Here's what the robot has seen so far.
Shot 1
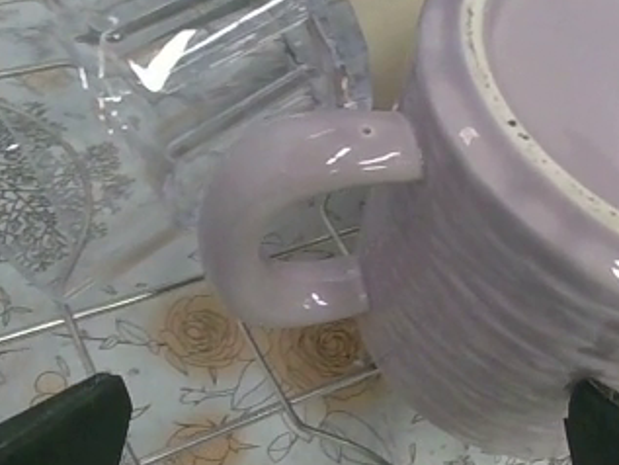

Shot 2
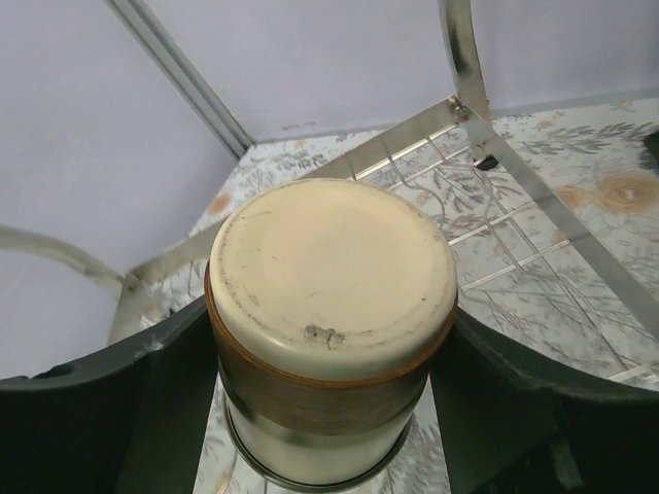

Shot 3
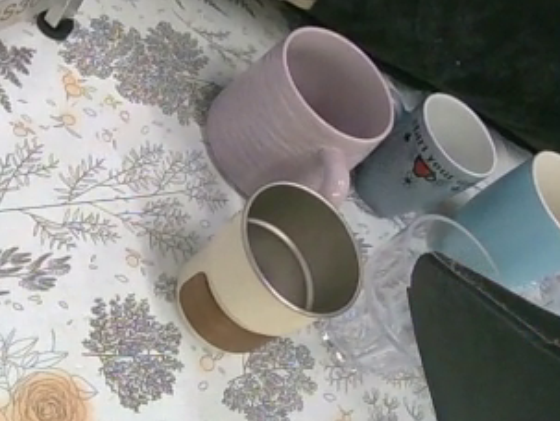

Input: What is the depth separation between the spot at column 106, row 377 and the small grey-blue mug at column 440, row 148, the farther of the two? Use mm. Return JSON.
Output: {"value_mm": 124}
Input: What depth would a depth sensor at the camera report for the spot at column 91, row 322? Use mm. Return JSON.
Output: {"value_mm": 378}
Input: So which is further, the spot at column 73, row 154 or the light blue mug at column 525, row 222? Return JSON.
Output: {"value": "light blue mug at column 525, row 222"}
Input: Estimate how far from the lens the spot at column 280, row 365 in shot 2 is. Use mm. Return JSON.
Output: {"value_mm": 88}
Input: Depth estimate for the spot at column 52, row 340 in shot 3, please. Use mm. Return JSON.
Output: {"value_mm": 359}
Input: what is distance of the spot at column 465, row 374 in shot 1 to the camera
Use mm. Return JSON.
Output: {"value_mm": 158}
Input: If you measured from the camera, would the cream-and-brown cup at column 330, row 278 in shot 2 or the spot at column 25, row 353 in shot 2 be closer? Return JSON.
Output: {"value": "cream-and-brown cup at column 330, row 278 in shot 2"}
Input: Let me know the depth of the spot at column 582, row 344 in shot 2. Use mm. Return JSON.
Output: {"value_mm": 245}
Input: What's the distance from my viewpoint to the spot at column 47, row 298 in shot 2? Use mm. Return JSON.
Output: {"value_mm": 458}
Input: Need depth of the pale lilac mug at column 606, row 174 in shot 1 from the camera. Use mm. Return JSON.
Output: {"value_mm": 127}
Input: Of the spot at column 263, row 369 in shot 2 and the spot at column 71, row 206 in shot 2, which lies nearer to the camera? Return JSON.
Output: {"value": "spot at column 263, row 369 in shot 2"}
